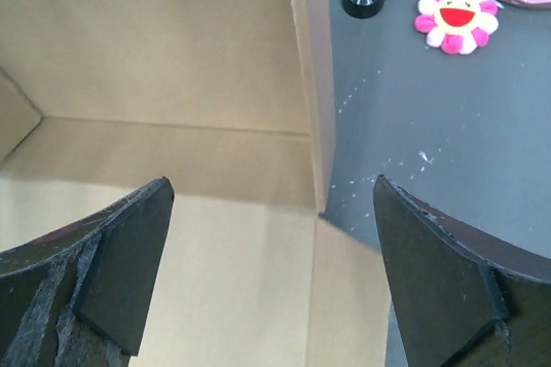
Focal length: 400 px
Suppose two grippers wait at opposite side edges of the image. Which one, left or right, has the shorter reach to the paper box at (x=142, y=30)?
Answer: left
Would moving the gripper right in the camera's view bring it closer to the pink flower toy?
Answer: yes
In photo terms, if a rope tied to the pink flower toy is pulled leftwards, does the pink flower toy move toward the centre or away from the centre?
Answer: toward the centre
